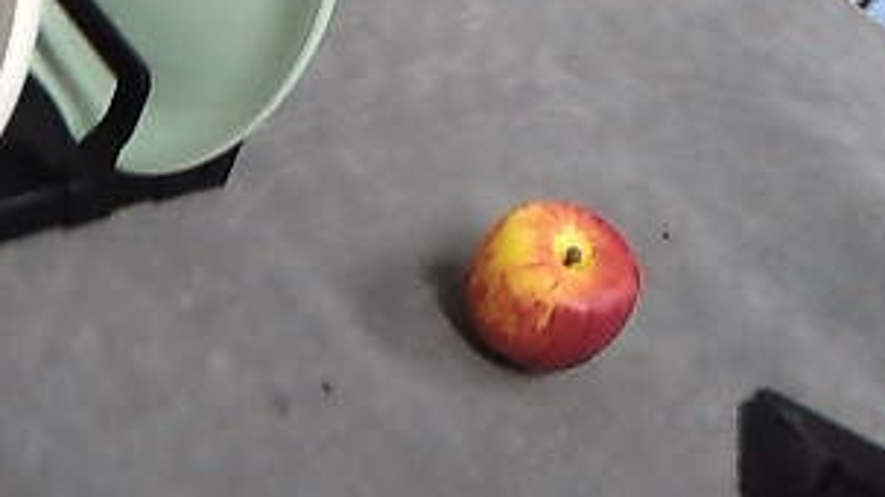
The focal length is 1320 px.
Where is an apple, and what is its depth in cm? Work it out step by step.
Location: (553, 282)
Edge pixels: (512, 365), (589, 210)
Span in the image = sqrt((589 - 512)**2 + (365 - 210)**2) = 173 px
Real span ~ 7.7 cm
Distance from the camera = focal length * real span / span in the image = 1320 * 7.7 / 173 = 58.8 cm
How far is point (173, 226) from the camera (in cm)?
59.9
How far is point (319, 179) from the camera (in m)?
0.656
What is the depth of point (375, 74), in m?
0.735
